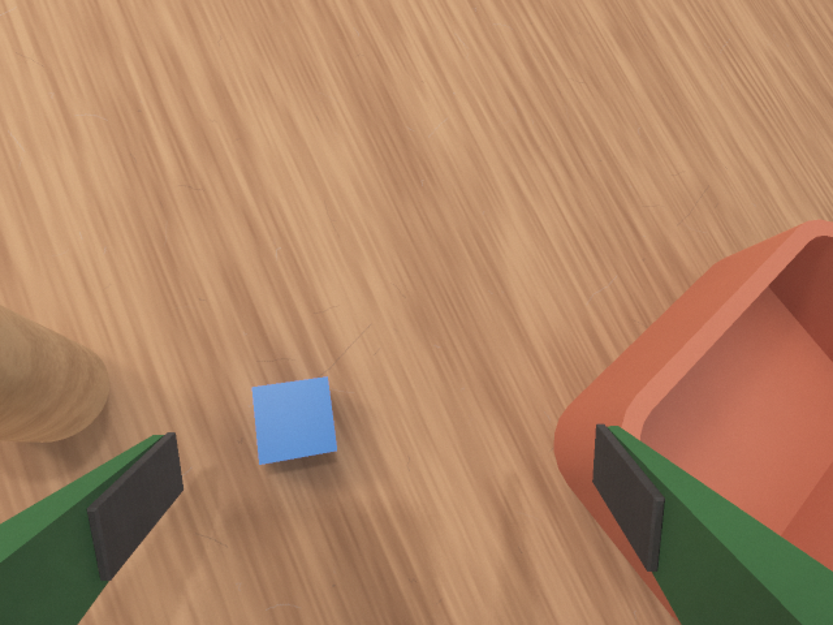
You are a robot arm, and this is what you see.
How far the fingers are from the cube in millimeters?
Roughly 51 mm.
If the end effector wanted to touch point (530,560), how should it shift along each of its own axes in millimeters?
Should be 54 mm right, 77 mm down and 54 mm forward.
Robot self-check: advance 80 mm in gripper direction; still short of the tray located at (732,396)? (Y/N)
Y
